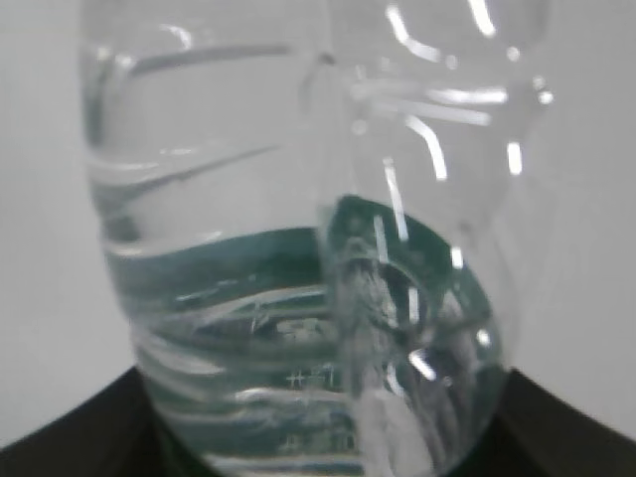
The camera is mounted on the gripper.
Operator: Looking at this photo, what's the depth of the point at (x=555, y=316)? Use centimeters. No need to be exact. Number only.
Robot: 24
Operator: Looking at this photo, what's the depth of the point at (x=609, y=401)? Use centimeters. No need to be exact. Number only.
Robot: 22
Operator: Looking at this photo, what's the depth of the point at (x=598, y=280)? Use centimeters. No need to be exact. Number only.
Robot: 24
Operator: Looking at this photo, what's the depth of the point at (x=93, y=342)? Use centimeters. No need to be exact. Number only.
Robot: 27
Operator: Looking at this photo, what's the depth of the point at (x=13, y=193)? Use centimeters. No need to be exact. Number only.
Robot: 26
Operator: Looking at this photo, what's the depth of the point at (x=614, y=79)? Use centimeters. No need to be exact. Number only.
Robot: 25
